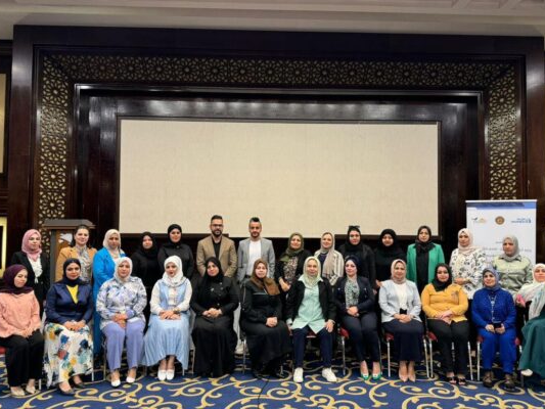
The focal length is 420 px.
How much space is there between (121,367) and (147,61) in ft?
13.4

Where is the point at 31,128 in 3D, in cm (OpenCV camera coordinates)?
(-325, -103, 560)

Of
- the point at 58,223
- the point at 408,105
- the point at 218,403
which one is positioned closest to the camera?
the point at 218,403

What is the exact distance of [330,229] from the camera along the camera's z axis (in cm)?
638

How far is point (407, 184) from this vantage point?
21.1ft

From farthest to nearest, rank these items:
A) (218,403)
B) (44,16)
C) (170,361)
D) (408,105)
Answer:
(408,105)
(44,16)
(170,361)
(218,403)

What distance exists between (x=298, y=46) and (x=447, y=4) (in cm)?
194

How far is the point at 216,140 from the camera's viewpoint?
635 centimetres

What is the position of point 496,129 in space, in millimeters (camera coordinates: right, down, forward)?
(3270, -1098, 6122)

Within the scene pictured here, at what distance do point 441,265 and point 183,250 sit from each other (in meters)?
2.76

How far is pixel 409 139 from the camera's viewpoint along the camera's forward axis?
647cm

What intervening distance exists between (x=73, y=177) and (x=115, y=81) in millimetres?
1504

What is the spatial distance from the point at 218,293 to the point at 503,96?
16.4ft

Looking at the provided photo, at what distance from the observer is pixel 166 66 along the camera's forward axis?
597cm

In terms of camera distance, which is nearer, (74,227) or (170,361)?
(170,361)

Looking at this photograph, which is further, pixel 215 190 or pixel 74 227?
pixel 215 190

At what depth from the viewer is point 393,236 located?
15.6 ft

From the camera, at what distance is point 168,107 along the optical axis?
20.7 ft

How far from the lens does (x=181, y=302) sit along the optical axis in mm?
4201

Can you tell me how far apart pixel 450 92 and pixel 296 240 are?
3490 millimetres

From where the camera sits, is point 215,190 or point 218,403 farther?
point 215,190

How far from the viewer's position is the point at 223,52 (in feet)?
19.3

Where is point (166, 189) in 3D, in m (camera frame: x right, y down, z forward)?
(-1.60, -0.22, 6.28)
